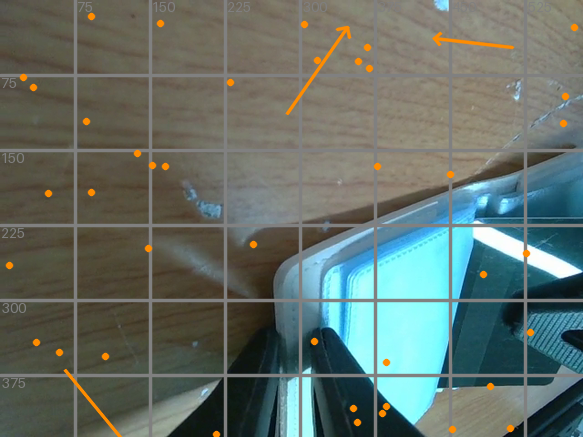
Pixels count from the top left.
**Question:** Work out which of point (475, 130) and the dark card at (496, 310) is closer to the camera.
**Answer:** point (475, 130)

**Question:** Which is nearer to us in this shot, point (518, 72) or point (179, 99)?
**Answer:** point (179, 99)

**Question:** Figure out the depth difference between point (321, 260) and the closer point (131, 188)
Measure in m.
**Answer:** 0.03m

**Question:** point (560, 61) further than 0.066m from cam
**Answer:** yes

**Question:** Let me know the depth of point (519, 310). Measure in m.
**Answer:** 0.13m

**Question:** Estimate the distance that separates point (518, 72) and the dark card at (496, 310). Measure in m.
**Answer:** 0.09m

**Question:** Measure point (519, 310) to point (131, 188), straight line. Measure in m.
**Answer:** 0.14m

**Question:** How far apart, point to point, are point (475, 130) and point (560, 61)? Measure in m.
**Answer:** 0.05m

